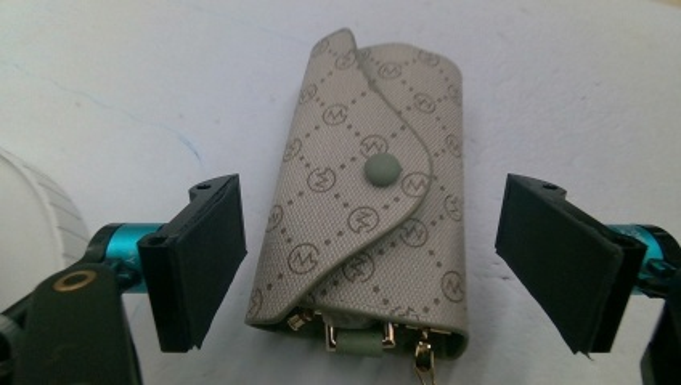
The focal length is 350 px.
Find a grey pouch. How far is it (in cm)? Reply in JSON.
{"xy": [360, 283], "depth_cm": 8.8}
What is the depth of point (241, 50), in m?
0.162
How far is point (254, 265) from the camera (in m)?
0.112
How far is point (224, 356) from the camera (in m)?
0.103
